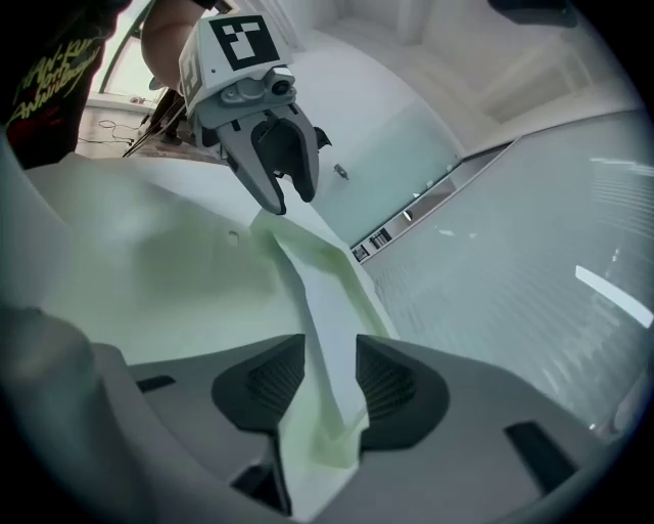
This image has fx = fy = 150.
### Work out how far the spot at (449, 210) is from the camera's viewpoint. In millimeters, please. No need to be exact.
674 millimeters

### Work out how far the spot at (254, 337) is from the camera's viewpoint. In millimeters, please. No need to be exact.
138 millimeters

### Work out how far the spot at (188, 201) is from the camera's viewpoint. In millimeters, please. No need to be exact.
166 millimeters

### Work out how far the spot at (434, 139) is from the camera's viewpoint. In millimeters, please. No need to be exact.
1216 millimeters

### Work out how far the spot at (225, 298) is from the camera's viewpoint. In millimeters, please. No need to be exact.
140 millimeters

